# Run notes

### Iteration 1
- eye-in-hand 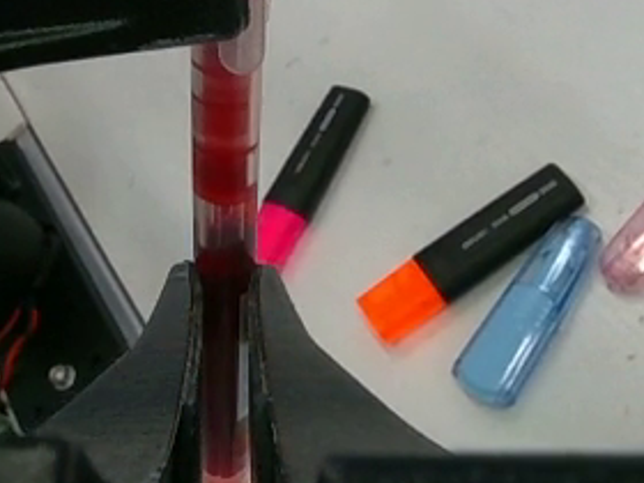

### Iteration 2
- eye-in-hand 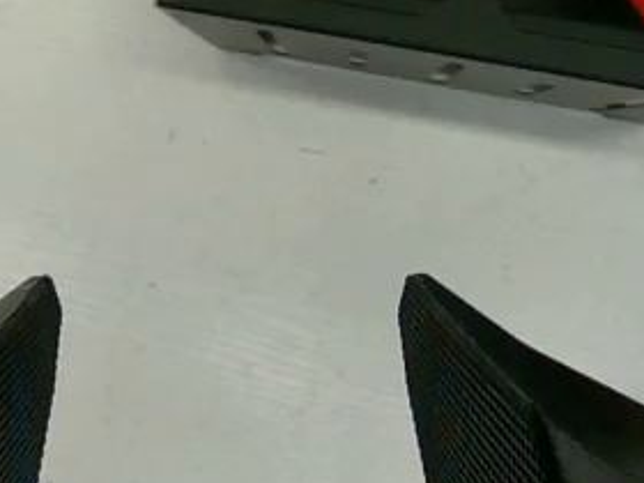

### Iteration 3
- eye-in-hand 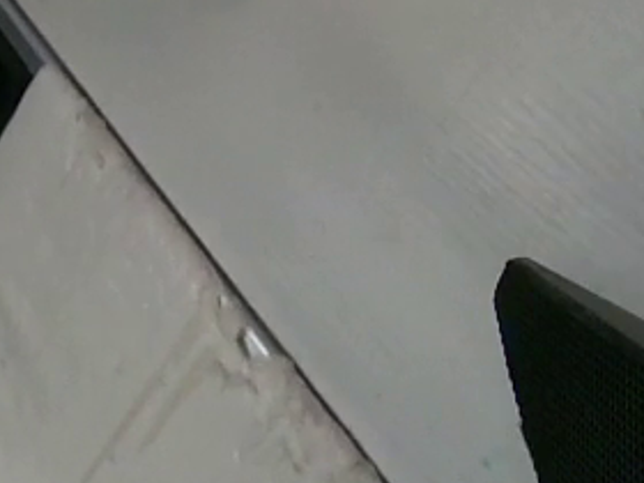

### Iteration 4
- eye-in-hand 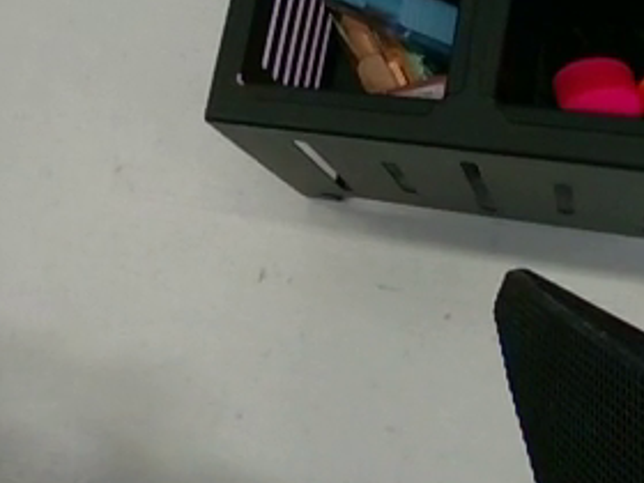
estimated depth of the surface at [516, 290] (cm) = 14.7
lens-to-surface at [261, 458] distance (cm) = 43.3
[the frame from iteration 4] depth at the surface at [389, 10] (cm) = 38.1
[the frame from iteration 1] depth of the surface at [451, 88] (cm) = 44.6
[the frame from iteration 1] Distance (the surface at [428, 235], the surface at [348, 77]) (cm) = 10.8
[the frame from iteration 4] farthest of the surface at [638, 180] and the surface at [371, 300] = surface at [371, 300]
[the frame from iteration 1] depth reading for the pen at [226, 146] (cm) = 12.3
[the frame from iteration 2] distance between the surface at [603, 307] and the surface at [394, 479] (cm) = 11.8
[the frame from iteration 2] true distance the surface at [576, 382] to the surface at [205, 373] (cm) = 32.5
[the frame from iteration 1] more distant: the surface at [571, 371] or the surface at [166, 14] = surface at [571, 371]
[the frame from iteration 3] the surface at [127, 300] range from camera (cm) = 31.9
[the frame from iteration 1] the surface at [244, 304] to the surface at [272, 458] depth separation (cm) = 5.7
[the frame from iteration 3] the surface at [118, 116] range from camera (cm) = 32.9
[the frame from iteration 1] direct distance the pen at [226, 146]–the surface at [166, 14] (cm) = 2.3
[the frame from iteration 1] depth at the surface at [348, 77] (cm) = 47.8
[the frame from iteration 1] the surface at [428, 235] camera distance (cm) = 42.0
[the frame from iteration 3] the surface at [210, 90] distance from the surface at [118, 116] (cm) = 4.5
